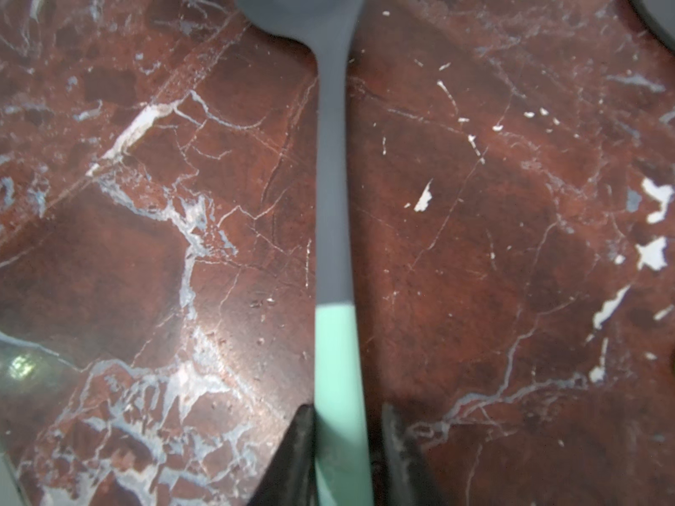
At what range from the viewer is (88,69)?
0.158m

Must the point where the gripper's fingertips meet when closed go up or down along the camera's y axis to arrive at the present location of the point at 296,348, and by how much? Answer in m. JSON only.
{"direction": "up", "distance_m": 0.018}

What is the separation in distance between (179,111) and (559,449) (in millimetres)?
202

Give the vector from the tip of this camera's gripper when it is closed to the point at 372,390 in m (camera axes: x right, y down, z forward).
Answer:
(0.009, -0.006, 0.006)

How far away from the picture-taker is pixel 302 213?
121 millimetres

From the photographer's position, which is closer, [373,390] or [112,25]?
[373,390]

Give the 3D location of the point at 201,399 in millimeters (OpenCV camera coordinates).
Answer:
(-50, 51, 107)

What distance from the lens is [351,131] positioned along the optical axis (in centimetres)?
12.9

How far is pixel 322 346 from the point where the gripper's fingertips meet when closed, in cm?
2.3

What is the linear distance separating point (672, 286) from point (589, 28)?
0.366ft

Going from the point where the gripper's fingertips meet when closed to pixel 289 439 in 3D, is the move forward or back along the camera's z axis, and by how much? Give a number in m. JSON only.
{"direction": "back", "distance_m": 0.019}

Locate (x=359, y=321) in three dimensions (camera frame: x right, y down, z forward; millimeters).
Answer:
(8, 24, 107)

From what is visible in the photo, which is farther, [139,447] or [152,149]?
[152,149]

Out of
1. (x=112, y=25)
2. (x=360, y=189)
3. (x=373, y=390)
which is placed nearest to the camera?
(x=373, y=390)

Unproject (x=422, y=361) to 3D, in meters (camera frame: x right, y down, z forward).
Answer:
(0.030, 0.036, 0.101)

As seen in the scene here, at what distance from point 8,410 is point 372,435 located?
0.468 ft

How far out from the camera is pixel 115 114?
0.148m

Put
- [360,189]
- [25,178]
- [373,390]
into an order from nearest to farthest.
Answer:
[373,390], [360,189], [25,178]

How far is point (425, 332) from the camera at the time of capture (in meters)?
0.103

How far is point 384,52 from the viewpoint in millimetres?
138

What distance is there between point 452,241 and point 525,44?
0.320 feet

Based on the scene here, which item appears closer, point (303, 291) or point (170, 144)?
point (303, 291)

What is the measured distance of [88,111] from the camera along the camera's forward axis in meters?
0.150

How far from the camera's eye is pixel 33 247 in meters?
0.133

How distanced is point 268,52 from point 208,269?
0.107 metres

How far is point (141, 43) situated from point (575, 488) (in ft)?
0.862

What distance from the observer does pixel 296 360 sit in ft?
0.348
